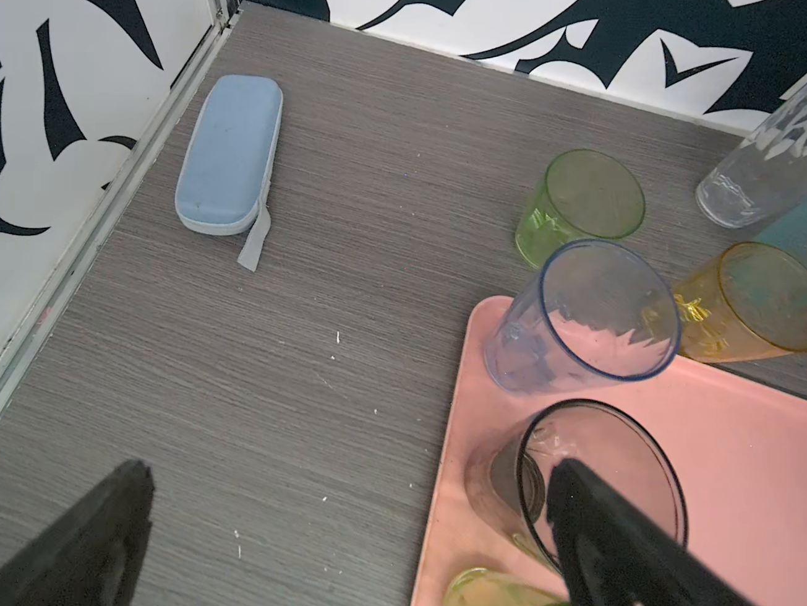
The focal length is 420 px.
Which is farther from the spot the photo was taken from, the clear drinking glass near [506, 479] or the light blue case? the light blue case
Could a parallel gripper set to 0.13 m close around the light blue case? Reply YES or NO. YES
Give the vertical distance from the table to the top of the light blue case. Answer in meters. 0.042 m
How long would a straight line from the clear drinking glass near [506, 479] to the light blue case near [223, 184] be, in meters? 0.318 m
